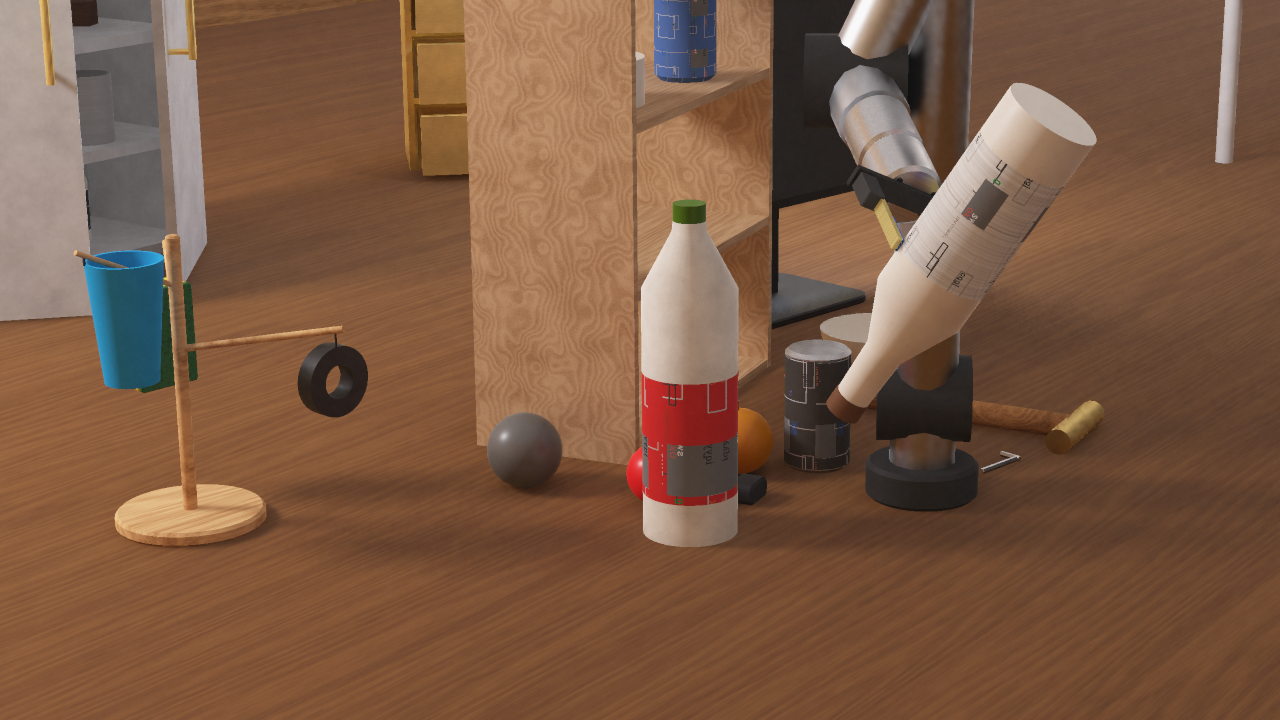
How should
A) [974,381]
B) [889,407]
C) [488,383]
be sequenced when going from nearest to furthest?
[889,407] < [488,383] < [974,381]

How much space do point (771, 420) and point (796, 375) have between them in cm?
19.6

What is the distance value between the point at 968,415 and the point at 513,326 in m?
0.477

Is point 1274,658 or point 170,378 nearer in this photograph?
point 1274,658

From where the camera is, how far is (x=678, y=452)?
2077mm

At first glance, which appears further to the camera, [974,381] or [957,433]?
[974,381]

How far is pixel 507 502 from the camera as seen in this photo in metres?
2.221

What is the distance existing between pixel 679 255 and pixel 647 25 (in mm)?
624

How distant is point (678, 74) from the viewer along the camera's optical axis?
245.4cm

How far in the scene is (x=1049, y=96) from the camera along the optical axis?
174.2cm

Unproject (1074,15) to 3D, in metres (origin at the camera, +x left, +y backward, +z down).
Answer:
(-1.022, -5.420, -0.811)

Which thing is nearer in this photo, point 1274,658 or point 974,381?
point 1274,658

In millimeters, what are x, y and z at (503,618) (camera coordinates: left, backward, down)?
(115, -1944, 218)

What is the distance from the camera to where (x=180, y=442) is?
2.149 meters

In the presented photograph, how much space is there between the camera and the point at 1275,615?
1.935m

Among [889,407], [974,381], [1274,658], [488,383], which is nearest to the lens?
[1274,658]

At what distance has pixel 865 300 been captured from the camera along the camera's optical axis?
293.5 centimetres

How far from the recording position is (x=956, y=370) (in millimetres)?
2173

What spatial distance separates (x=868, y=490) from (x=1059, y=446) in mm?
243

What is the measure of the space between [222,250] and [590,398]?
1.072m

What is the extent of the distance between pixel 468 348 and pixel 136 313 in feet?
2.427

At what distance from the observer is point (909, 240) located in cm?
176.6

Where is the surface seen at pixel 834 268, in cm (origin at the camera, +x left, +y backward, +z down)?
(-26.2, -309.7, -12.3)
